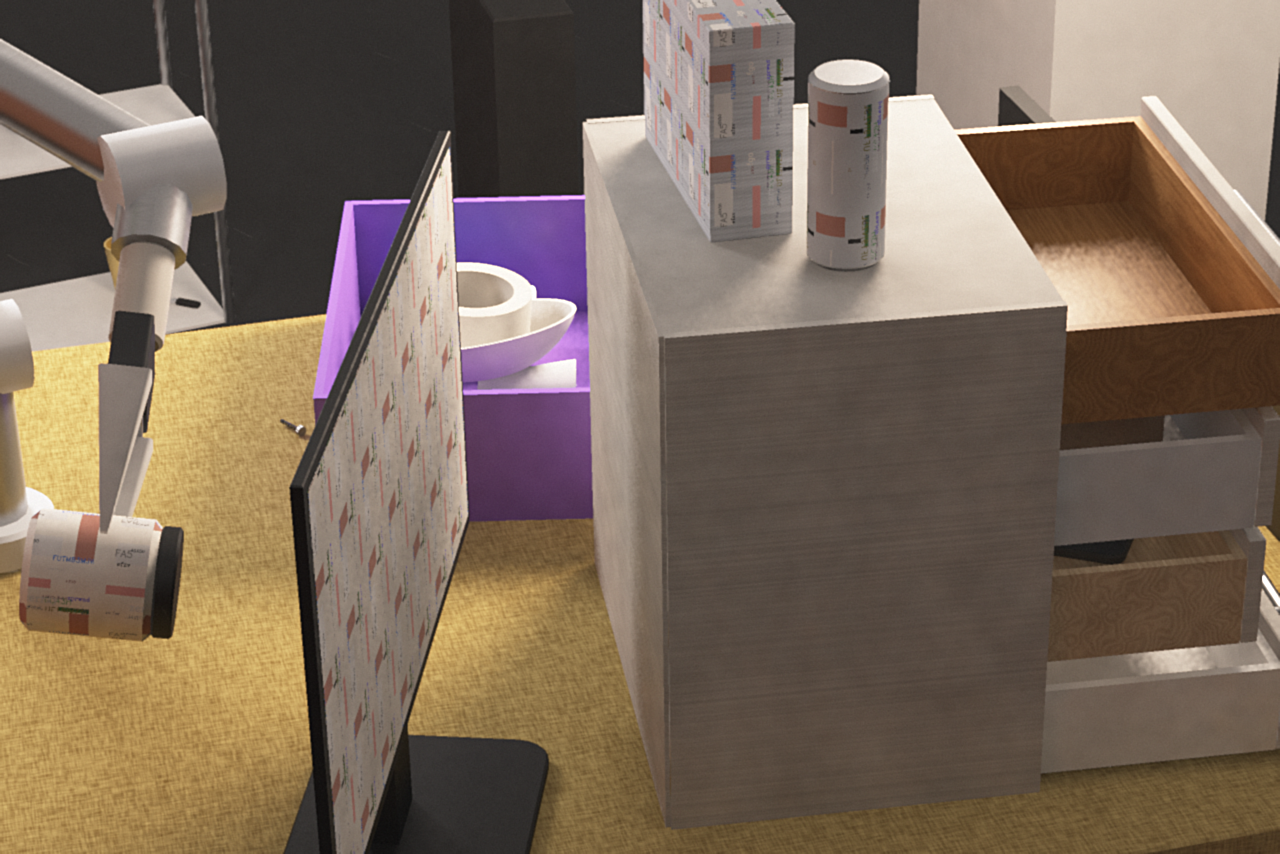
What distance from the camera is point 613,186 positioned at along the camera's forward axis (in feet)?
6.907

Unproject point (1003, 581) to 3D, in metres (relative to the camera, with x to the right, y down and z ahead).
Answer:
(0.249, 0.106, 2.013)

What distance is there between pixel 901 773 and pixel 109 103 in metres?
0.787

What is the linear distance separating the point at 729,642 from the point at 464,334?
0.612m

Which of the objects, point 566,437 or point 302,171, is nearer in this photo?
point 566,437

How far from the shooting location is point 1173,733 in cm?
211.2

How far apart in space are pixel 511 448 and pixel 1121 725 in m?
0.590

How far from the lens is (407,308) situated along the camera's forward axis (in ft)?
6.387

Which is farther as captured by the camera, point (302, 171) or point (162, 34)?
point (302, 171)

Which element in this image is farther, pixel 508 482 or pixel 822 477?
pixel 508 482

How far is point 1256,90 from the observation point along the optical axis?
14.326 ft

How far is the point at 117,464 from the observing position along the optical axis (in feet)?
6.752

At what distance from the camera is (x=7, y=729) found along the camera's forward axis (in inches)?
86.39

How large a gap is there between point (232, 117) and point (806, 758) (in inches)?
141.51

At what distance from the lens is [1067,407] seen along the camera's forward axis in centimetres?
197.1

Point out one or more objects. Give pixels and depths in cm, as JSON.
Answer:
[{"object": "jar", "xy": [100, 576], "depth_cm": 203.7}, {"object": "box", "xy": [723, 110], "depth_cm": 197.2}]

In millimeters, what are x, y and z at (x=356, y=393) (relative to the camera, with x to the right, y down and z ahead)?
(-172, -20, 1782)

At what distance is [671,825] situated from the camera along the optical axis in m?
2.067
